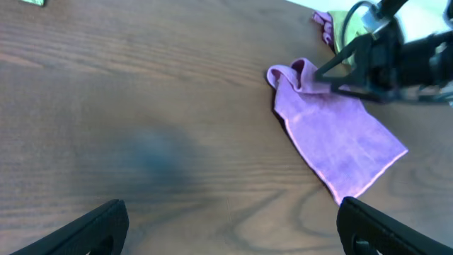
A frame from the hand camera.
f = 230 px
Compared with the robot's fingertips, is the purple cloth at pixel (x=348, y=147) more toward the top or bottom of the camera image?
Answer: top
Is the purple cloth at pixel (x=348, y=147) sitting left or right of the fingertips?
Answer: right
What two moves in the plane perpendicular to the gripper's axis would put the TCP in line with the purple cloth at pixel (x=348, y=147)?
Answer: 22.1 centimetres to the right; 14.5 centimetres down
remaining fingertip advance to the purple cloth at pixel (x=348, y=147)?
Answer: 29.1 centimetres
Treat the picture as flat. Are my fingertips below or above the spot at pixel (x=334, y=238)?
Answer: above
